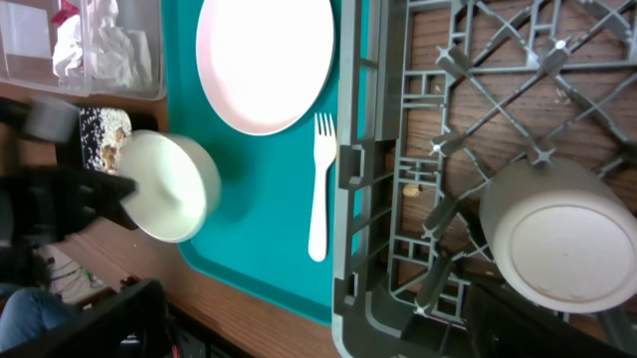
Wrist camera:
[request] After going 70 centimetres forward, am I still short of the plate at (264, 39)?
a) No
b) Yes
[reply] a
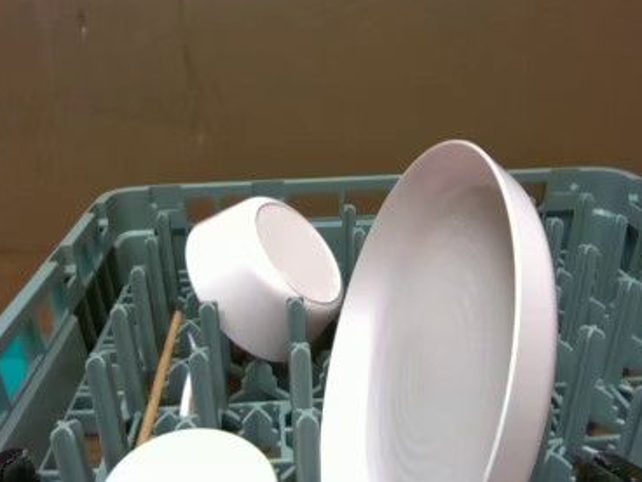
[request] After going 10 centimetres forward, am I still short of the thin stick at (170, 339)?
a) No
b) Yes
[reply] b
